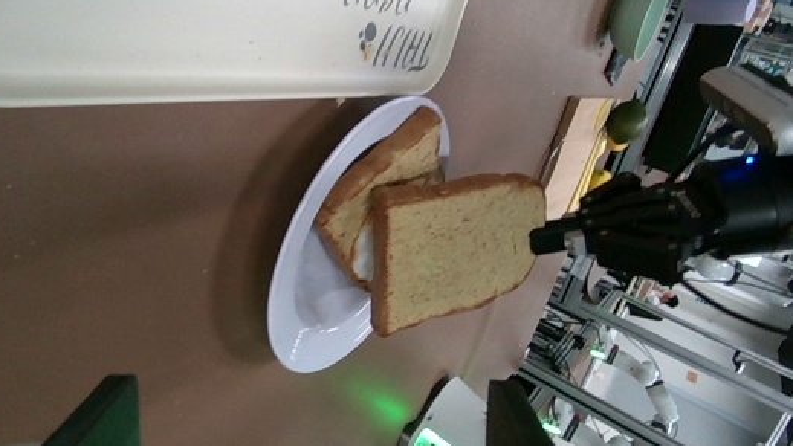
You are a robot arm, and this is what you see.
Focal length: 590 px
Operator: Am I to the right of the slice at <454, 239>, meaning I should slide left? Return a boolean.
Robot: false
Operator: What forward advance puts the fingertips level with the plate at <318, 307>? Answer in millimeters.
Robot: 273 mm
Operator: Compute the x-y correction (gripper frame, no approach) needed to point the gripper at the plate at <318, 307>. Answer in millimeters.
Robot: left 15 mm and down 50 mm
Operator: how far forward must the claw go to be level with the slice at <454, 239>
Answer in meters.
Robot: 0.288 m
